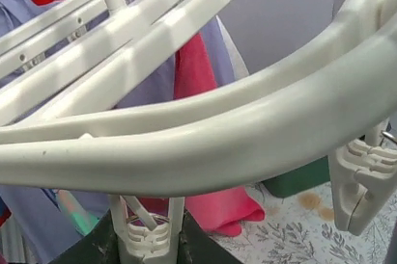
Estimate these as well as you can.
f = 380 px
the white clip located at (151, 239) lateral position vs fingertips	right: 0.1cm
